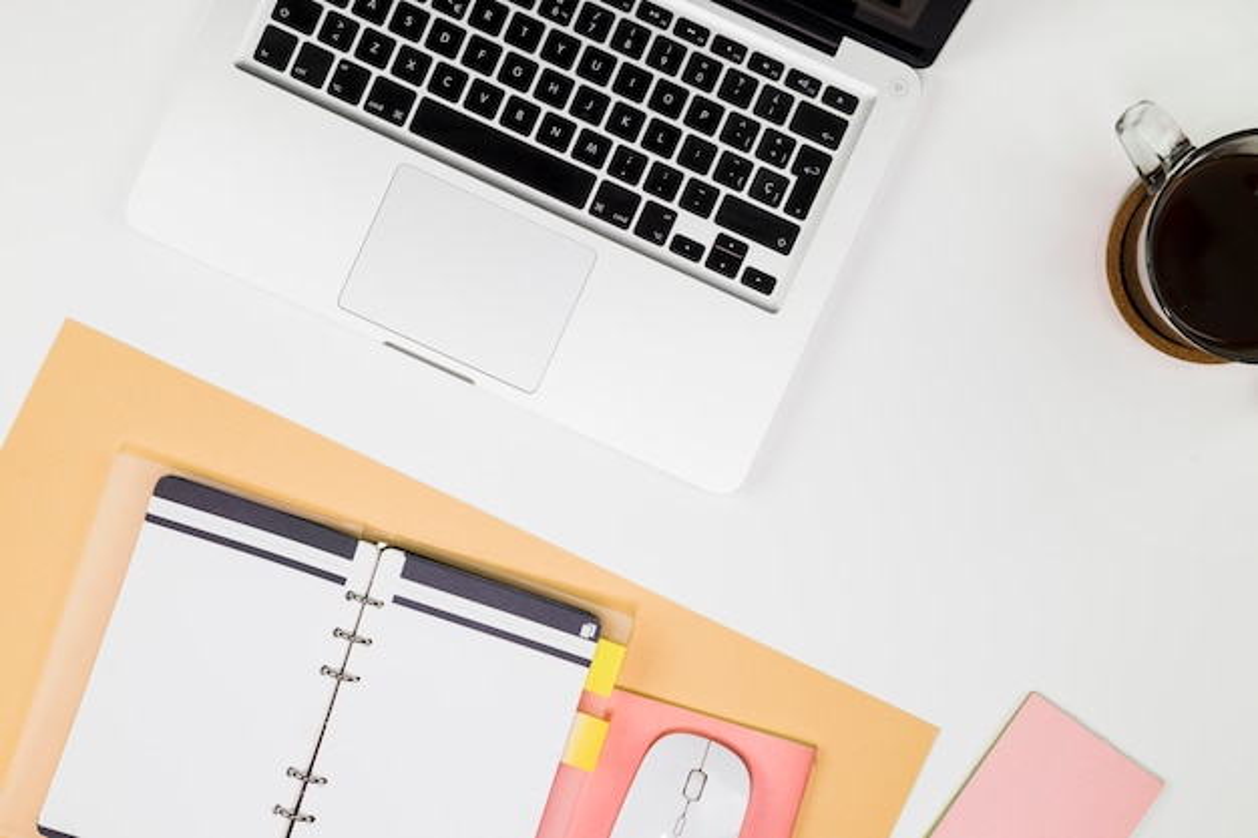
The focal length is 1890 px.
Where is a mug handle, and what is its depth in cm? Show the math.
Location: (1152, 143)
Edge pixels: (1136, 103), (1164, 181)
Span in pixels = sqrt((1164 - 1136)^2 + (181 - 103)^2) = 83 px
True span: about 4.0 cm
Depth = focal length * true span / span in pixels = 1890 * 4.0 / 83 = 91.1 cm
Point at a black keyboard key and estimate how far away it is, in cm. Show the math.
Location: (503, 153)
Edge pixels: (416, 113), (589, 191)
Span in pixels = sqrt((589 - 416)^2 + (191 - 113)^2) = 190 px
True span: about 9.0 cm
Depth = focal length * true span / span in pixels = 1890 * 9.0 / 190 = 89.5 cm
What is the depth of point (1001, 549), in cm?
94.9
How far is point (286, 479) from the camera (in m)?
0.949
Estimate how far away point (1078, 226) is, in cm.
94.4
